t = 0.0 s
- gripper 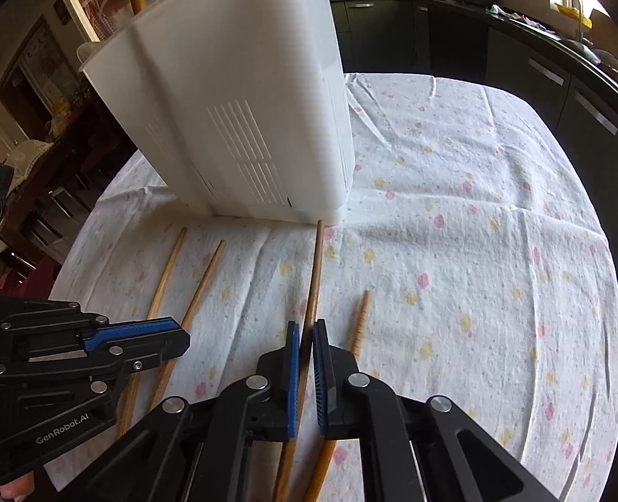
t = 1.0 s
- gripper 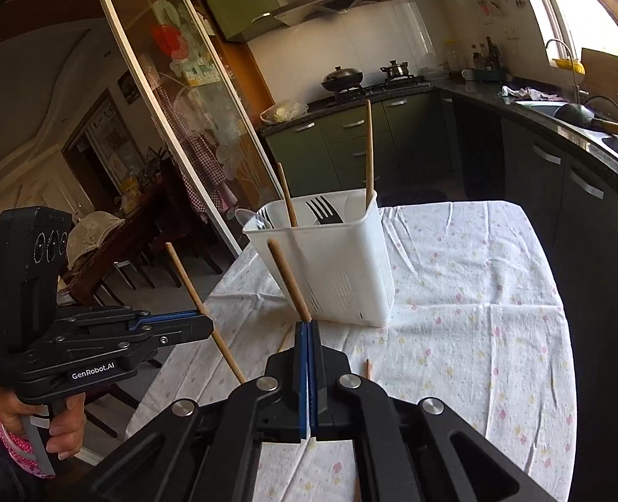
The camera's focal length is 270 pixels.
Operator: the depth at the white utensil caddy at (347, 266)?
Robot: Maybe 26.0 centimeters.
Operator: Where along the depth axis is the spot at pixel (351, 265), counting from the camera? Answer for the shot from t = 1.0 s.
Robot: That's 25.6 centimeters.
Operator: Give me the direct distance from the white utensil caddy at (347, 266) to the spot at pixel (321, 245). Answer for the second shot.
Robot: Looks like 3.3 centimeters.
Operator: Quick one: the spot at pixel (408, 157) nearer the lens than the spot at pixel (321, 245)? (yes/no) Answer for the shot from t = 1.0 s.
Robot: No
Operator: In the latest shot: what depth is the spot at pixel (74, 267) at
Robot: It's roughly 132.7 centimeters from the lens.
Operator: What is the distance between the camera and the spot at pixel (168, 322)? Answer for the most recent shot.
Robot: The camera is 15.8 centimeters from the spot at pixel (168, 322).
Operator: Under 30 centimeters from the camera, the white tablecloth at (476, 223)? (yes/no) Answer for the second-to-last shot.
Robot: Yes
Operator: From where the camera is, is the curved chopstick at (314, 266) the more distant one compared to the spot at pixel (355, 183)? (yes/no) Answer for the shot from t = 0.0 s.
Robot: No
